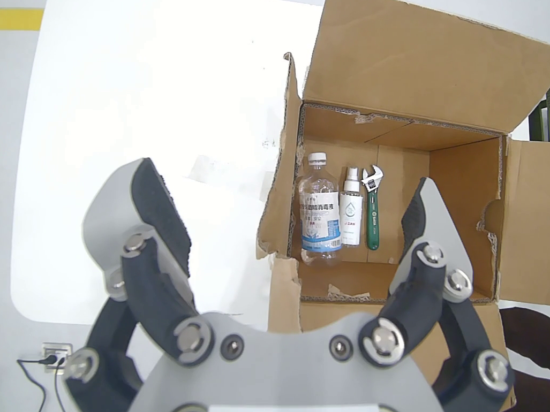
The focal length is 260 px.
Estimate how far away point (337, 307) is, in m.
0.293
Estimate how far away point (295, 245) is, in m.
0.445
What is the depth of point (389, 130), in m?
0.383
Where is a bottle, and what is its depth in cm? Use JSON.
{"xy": [318, 189], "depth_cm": 40.2}
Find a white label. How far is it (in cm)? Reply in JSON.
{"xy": [321, 234], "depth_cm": 39.0}
